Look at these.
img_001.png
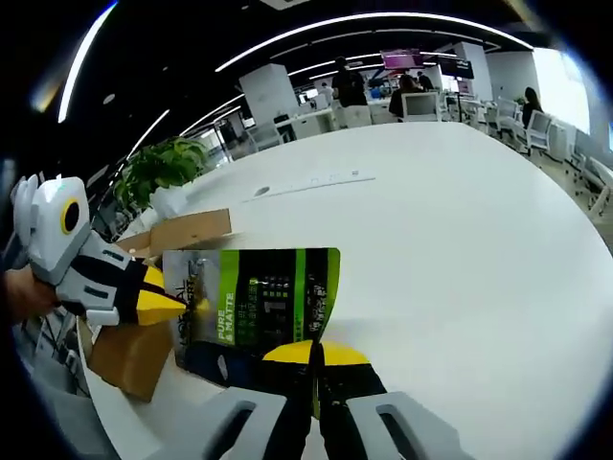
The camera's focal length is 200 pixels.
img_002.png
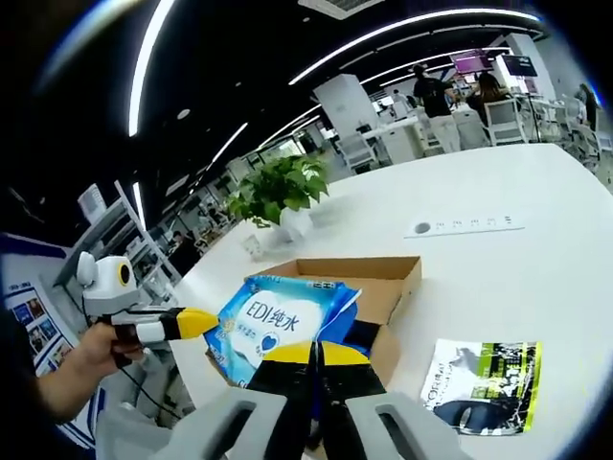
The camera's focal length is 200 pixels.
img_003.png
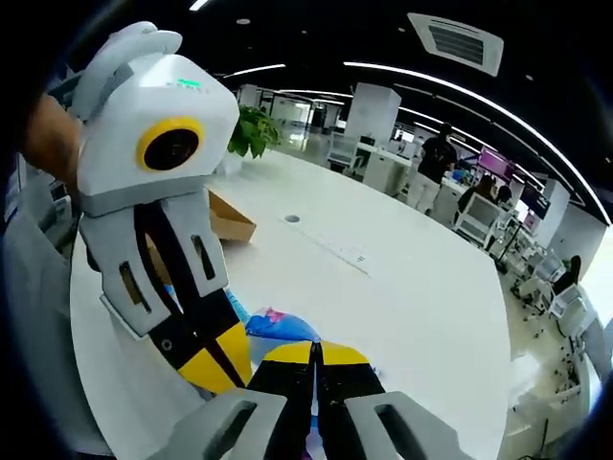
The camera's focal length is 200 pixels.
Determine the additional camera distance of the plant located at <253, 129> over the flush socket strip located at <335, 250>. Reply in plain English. The plant located at <253, 129> sits deeper in the scene than the flush socket strip located at <335, 250>, by 163 millimetres.
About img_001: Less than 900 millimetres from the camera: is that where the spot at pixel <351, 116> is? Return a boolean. false
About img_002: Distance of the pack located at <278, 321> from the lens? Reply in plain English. The distance from the camera to the pack located at <278, 321> is 160 millimetres.
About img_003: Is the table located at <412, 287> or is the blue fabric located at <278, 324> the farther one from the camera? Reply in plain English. Given the table located at <412, 287> and the blue fabric located at <278, 324>, the farther one from the lens is the table.
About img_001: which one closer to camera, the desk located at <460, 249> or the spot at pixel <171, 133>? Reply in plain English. Depth-wise, of the desk located at <460, 249> and the spot at pixel <171, 133>, the nearer is the desk located at <460, 249>.
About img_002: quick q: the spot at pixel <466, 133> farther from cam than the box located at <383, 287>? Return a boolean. true
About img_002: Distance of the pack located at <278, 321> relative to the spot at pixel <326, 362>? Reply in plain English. Between the spot at pixel <326, 362> and the pack located at <278, 321>, the distance is 88 millimetres.
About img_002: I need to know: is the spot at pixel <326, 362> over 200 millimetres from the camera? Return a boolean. false
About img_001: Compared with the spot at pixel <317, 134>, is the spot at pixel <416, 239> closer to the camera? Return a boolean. true
